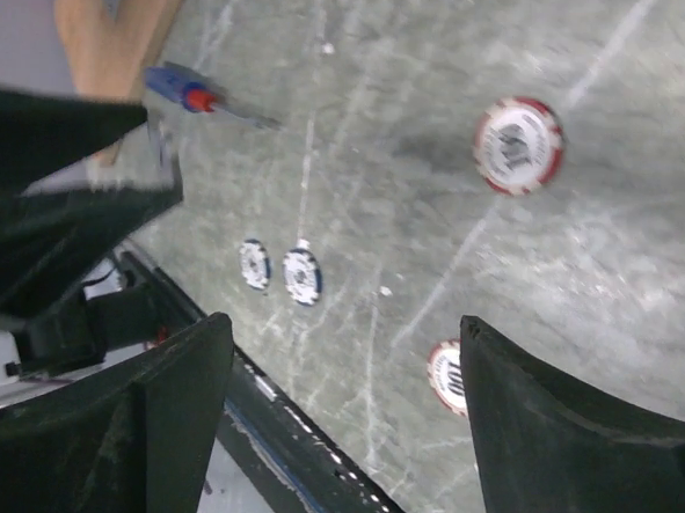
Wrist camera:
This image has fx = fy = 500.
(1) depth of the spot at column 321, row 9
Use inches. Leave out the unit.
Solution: 11.3
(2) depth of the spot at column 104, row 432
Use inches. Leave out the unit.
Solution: 3.0
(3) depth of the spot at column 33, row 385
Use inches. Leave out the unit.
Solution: 18.4
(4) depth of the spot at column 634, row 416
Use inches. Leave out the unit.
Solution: 2.8
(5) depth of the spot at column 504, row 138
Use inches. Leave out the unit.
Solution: 8.3
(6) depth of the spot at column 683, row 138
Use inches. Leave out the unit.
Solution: 6.4
